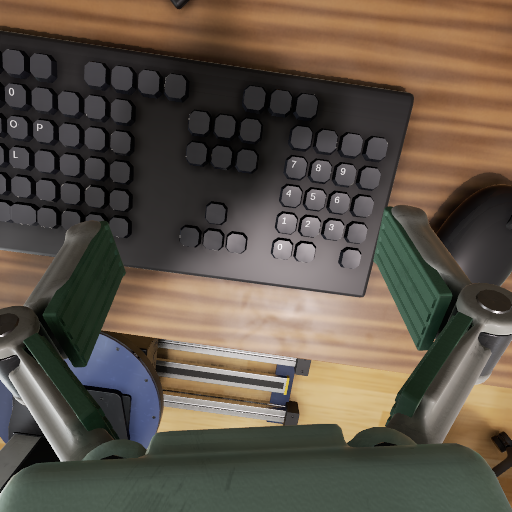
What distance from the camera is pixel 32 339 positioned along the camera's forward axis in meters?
0.09

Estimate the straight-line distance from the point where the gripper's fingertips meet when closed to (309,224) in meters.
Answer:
0.14

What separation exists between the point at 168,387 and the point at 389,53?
1.13 m

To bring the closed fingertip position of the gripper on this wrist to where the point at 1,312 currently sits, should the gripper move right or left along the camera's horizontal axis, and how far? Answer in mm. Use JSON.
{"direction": "left", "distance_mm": 63}

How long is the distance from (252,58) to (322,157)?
8.7cm

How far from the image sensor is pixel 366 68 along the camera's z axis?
0.864 feet

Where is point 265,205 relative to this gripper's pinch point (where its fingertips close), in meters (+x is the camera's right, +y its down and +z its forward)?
(0.010, -0.032, 0.137)

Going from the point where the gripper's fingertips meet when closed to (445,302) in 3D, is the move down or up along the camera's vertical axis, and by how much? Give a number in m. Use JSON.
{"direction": "down", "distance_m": 0.018}

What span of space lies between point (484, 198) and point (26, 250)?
13.57 inches

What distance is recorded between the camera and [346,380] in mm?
1162

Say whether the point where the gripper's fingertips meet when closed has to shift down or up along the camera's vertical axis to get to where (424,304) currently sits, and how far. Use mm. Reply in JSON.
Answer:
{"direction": "down", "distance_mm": 20}

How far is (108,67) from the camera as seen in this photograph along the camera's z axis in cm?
24.5

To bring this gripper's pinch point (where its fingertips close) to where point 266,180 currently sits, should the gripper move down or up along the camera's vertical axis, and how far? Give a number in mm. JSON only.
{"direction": "up", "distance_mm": 49}

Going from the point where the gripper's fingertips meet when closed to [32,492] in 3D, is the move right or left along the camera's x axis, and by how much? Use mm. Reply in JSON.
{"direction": "left", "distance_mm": 28}

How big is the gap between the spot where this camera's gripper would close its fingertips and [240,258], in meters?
0.15

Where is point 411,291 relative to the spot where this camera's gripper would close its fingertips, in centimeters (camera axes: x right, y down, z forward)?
(4.9, 1.7, -2.7)

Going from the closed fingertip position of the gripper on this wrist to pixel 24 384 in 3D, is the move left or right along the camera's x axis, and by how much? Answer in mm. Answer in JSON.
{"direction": "left", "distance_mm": 52}

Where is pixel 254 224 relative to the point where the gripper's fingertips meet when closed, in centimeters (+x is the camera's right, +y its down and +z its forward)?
(0.2, -1.8, 14.2)

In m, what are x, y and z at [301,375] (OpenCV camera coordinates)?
(0.144, 0.378, 1.158)

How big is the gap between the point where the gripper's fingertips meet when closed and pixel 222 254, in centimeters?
15.1
